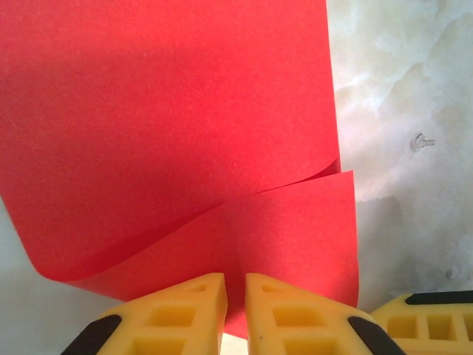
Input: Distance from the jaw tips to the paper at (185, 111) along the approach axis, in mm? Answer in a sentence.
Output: The fingertips would draw even with the paper at (185, 111) after a forward move of 12 millimeters.
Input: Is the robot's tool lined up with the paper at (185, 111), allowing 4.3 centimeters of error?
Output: No
